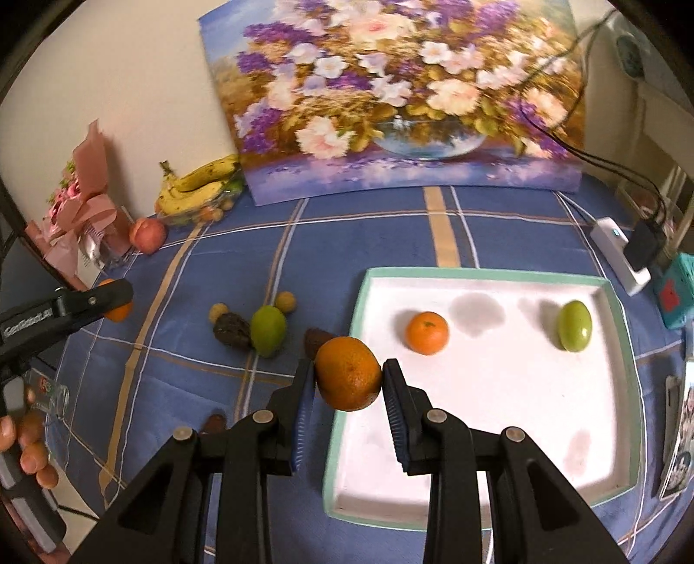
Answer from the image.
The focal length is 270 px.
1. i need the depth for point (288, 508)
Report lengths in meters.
0.174
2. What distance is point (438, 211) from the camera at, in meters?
0.330
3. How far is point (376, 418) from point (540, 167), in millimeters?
427
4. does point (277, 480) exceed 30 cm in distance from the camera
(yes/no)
no
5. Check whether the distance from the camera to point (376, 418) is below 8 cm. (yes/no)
no
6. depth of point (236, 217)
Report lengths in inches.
17.1
